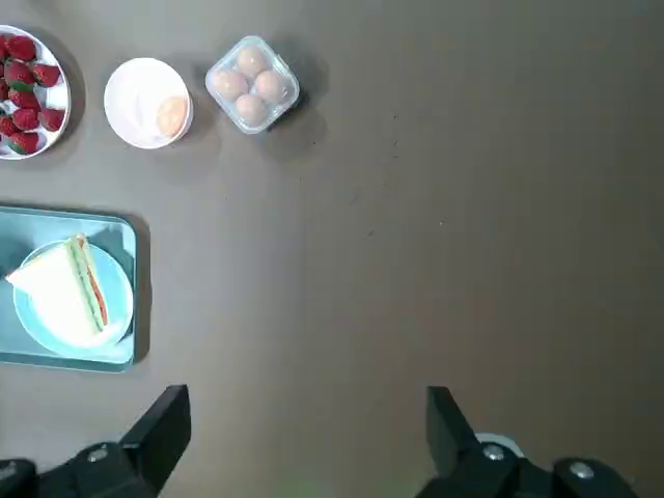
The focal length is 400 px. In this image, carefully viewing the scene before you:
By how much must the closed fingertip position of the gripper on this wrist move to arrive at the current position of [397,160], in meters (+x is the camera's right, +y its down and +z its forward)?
(0.102, -0.186, 0.428)

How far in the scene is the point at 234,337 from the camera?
0.634 meters

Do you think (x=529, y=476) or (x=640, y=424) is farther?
(x=640, y=424)

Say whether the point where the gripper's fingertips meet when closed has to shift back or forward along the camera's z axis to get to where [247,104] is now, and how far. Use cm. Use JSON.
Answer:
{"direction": "forward", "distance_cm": 37.5}

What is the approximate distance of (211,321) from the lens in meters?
0.632

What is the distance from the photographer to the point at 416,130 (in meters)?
0.577

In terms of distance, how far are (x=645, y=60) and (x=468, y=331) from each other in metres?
0.451

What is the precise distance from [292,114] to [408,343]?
38.7cm

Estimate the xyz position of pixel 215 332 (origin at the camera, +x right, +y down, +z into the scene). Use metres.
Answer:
(-0.187, 0.129, 0.634)

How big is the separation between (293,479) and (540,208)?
0.586m

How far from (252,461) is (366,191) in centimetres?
48.1

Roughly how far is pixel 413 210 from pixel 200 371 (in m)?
0.422

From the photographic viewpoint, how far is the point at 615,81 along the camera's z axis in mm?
556

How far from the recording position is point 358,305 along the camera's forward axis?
2.030 feet

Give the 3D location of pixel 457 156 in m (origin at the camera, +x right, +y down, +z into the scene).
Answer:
(0.179, -0.137, 0.580)

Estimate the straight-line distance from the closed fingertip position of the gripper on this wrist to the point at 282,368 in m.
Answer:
0.507

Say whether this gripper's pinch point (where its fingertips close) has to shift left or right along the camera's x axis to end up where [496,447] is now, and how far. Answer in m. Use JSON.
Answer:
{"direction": "right", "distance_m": 0.048}

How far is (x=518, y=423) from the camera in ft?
2.094

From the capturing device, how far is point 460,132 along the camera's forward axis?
575 millimetres

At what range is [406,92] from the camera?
569 mm

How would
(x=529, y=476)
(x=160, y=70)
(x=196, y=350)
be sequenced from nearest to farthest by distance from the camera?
(x=529, y=476)
(x=160, y=70)
(x=196, y=350)

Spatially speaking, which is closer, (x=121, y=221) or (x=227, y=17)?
(x=227, y=17)

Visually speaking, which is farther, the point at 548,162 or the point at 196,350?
the point at 196,350

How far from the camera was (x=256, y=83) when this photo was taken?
20.79 inches

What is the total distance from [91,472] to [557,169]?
25.18 inches

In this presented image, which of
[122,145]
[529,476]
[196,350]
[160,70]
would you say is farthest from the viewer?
[196,350]

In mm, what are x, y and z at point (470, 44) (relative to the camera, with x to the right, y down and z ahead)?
(191, -288, 556)
